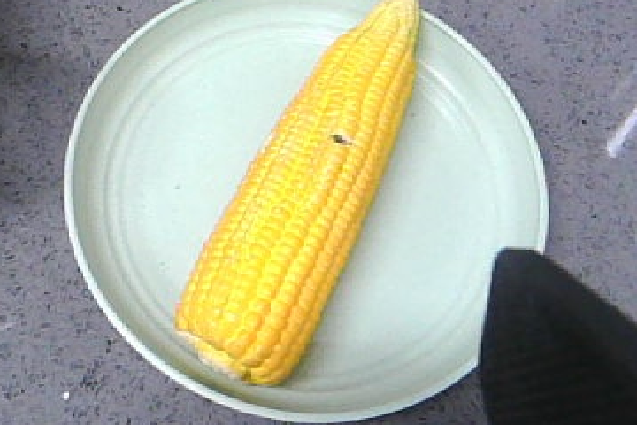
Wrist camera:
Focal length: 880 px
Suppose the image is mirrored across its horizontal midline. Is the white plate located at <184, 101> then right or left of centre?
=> left
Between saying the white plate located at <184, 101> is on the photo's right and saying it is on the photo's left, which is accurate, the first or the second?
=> the second
